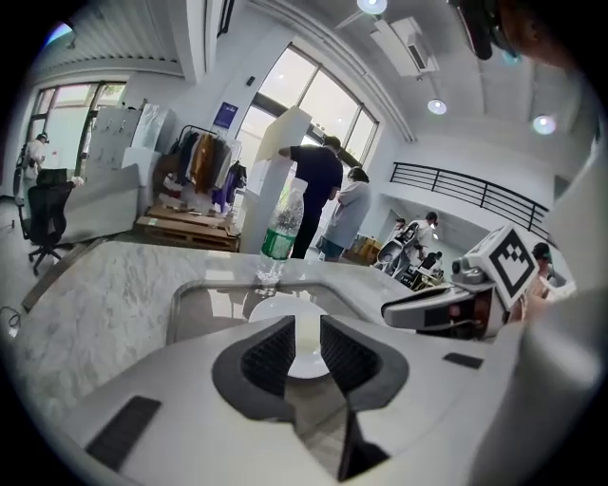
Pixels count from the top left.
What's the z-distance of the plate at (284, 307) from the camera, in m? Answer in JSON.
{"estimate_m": 0.249}
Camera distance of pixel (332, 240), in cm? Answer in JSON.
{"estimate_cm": 150.3}
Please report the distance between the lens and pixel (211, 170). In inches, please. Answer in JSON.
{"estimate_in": 75.6}
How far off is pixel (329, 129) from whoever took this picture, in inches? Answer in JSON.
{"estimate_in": 123.4}
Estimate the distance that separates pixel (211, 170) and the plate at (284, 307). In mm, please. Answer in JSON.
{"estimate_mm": 2585}
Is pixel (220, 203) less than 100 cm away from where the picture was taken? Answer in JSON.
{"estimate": false}
